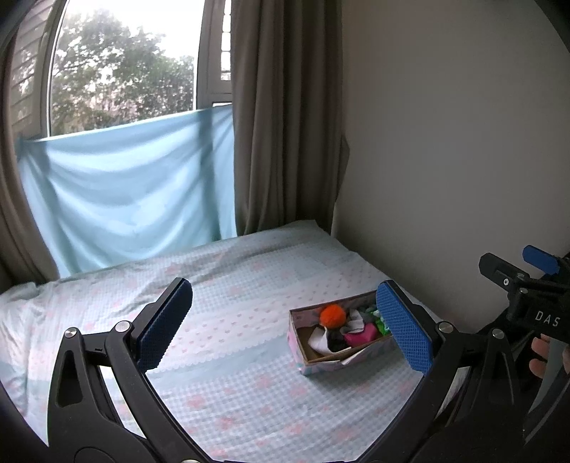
Comparing the spot at <253, 368> with the spot at <250, 223>, the object at greater depth is the spot at <250, 223>.
The distance from the camera to the spot at <225, 79> exceeds that to the spot at <387, 346> by 401mm.
Measured from the camera, the spot at <302, 195> is 1196mm away.
The spot at <215, 211> is farther from the camera than the spot at <298, 244> by 155mm.
Going straight from the spot at <250, 223> to the spot at <253, 368> covers 698mm.
